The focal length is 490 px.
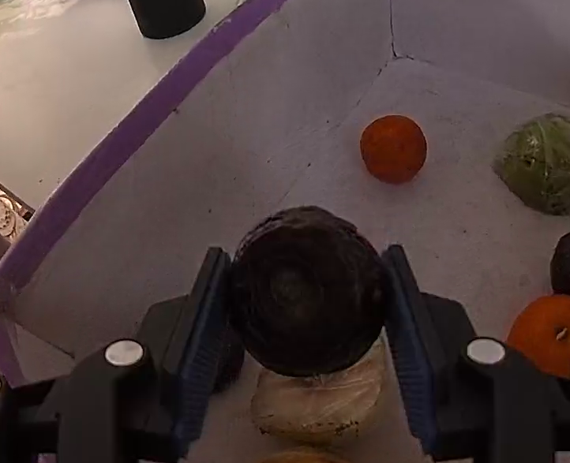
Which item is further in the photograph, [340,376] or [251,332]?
[340,376]

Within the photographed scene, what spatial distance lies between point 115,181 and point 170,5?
255 mm

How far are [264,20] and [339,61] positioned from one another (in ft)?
0.254

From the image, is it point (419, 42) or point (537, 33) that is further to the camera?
point (419, 42)

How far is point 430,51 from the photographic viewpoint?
1.042 feet

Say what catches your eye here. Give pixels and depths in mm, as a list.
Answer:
- dark purple fruit (305, 302): 108 mm

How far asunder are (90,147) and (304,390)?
0.237 metres

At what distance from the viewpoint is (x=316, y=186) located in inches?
11.52

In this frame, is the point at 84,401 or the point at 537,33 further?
the point at 537,33

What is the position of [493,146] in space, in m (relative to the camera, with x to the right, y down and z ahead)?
(0.129, -0.050, 0.280)

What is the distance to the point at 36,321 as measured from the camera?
171mm

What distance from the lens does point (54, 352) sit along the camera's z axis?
18.1 cm

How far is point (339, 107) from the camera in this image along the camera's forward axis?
30.9 cm

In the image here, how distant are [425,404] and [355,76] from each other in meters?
0.269

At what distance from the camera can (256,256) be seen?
0.109 meters

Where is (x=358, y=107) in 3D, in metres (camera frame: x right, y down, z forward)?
(0.050, -0.084, 0.320)

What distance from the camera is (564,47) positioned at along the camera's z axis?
0.841 feet

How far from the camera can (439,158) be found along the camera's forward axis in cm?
28.4
